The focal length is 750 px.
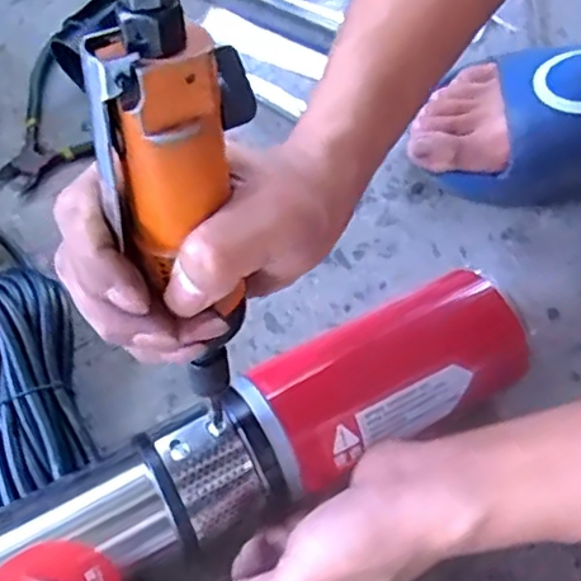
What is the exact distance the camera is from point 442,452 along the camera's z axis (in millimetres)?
353

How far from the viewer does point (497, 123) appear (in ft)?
1.741

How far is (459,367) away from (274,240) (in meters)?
0.190

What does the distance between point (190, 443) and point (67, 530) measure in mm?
68

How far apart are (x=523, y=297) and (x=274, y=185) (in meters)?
0.305

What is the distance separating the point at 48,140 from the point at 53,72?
0.230ft

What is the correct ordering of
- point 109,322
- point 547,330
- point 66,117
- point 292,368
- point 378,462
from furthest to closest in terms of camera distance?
point 66,117, point 547,330, point 292,368, point 378,462, point 109,322

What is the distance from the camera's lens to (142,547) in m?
0.371

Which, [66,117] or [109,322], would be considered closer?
[109,322]

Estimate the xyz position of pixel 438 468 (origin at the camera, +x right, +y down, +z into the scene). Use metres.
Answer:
(0.067, 0.080, 0.345)

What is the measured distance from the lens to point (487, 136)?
52.9 cm

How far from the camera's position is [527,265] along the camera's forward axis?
526 mm

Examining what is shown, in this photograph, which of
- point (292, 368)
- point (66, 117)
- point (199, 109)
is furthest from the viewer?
point (66, 117)

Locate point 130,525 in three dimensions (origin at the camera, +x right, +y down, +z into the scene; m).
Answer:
(-0.077, 0.112, 0.372)

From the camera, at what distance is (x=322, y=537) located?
33.6 centimetres

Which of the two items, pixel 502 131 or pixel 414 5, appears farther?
pixel 502 131

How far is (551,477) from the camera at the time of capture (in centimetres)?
32.0

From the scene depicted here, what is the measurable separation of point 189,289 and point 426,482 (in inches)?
5.90

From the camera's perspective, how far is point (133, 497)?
37.5 centimetres

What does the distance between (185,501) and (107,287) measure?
0.162 m

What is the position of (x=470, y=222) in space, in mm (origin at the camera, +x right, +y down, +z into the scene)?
(130, -50, 540)

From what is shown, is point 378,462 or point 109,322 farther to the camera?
point 378,462

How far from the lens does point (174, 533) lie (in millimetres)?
374
